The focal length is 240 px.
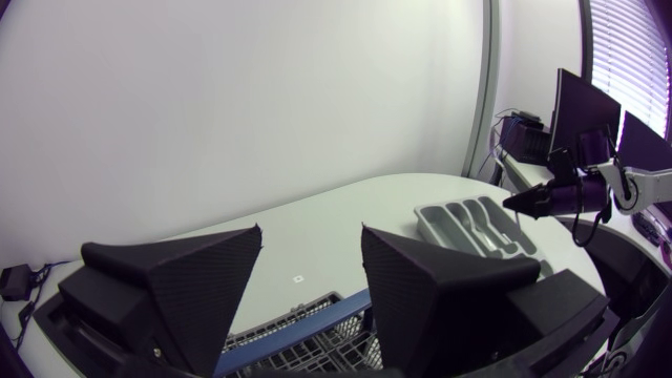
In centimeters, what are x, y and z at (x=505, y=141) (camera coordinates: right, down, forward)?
(103.4, -17.4, 108.1)

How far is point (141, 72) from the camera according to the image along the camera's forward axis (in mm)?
368

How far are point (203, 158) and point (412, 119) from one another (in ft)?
2.445

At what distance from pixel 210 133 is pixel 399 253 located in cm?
55.7

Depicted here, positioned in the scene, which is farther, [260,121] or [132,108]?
[260,121]

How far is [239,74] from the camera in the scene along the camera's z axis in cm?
50.1

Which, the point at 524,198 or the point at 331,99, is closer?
the point at 524,198

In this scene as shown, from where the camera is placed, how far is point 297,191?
2.373ft

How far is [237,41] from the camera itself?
0.465 metres

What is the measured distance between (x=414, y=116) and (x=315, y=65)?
47.1 cm

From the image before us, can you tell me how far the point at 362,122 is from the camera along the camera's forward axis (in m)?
0.752

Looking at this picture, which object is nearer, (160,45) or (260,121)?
(160,45)

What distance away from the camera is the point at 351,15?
1.890 feet

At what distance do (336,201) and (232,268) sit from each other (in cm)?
63.6

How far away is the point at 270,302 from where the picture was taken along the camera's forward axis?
0.394 m

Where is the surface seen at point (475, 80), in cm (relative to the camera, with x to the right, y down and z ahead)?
(79.6, -48.7, 102.5)

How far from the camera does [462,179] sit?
0.825 m
